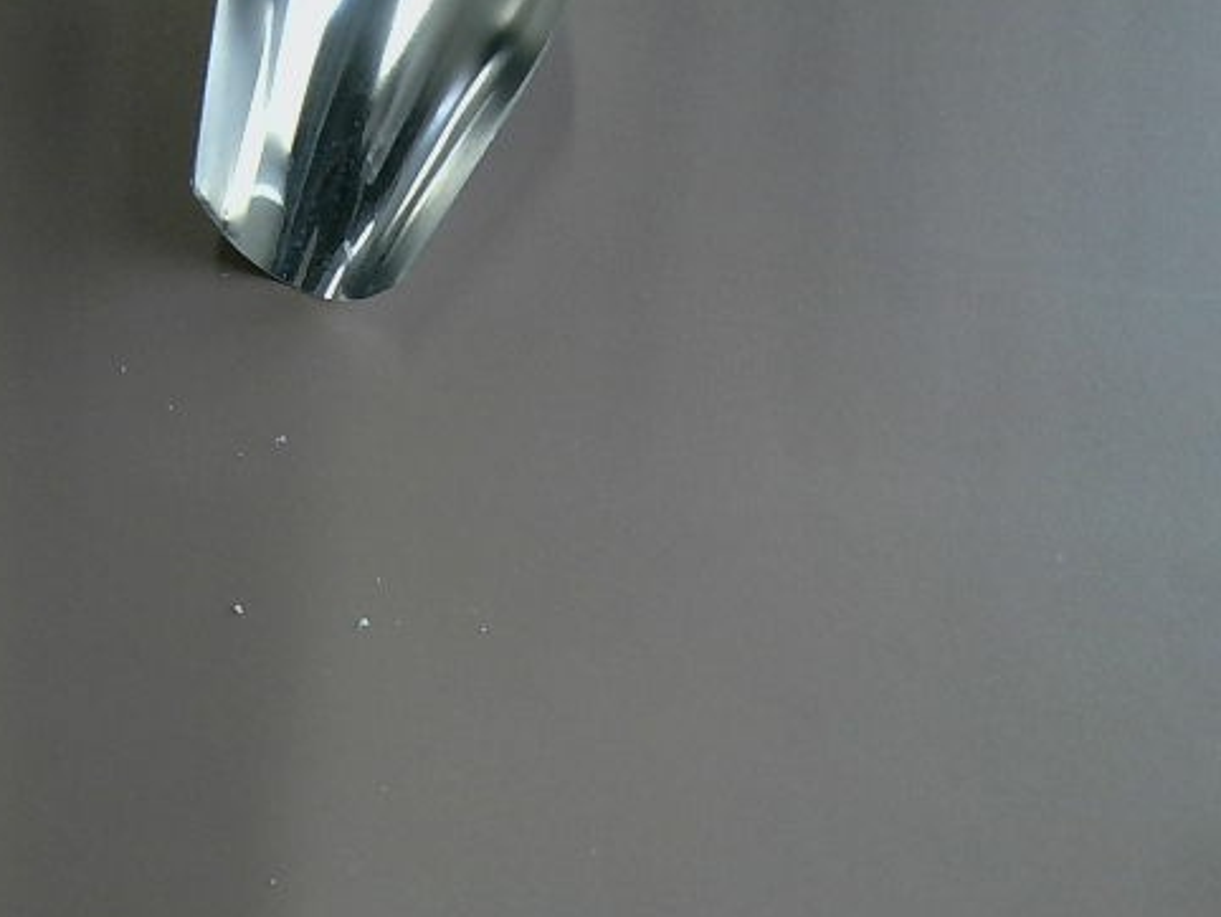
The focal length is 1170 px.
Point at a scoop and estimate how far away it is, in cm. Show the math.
Pixel: (378, 34)
Edge pixels: (207, 70), (508, 112)
Span in the image = sqrt((508 - 207)^2 + (112 - 70)^2) = 304 px
True span ≈ 8.7 cm
Depth = focal length * true span / span in the image = 1170 * 8.7 / 304 = 33.5 cm
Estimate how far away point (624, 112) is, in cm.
36.6
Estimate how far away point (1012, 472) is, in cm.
37.0
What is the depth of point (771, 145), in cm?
36.7
